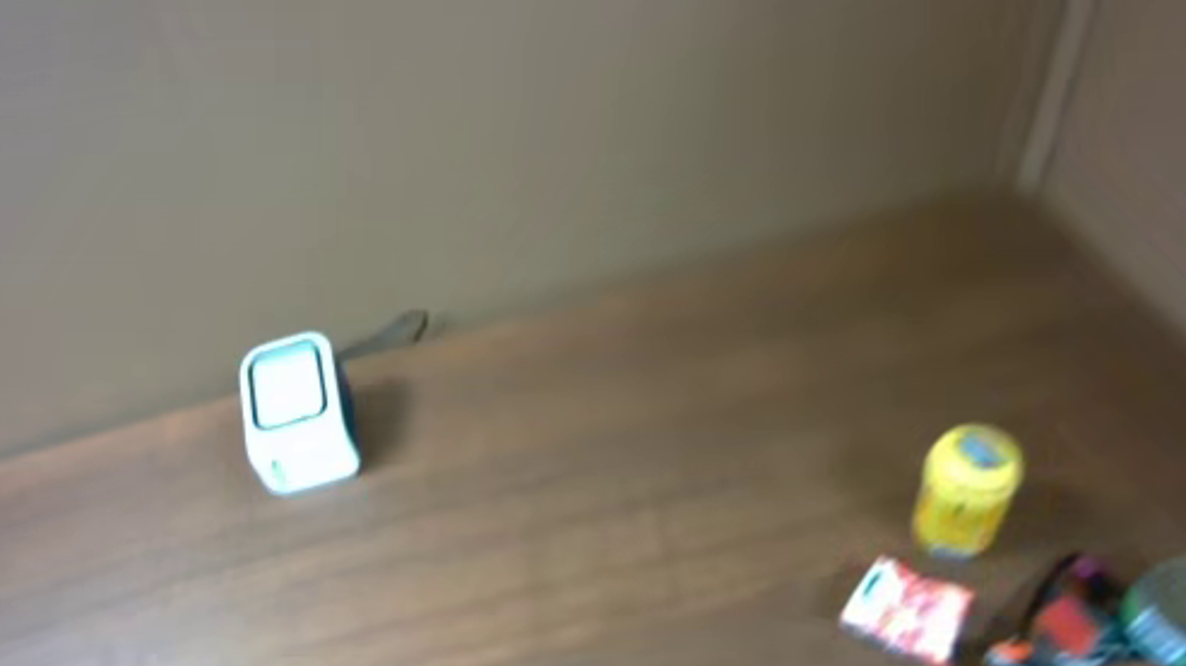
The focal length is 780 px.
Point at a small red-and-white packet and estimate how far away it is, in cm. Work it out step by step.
Pixel: (905, 609)
Opposite edges: (891, 651), (921, 575)
Size in pixels = √((921 − 891)² + (651 − 575)²) = 82 px
Physical size ≈ 5.7 cm
Distance = focal length × physical size / size in pixels = 780 × 5.7 / 82 = 54.2 cm
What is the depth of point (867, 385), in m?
0.694
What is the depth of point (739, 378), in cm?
72.8
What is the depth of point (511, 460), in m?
0.713
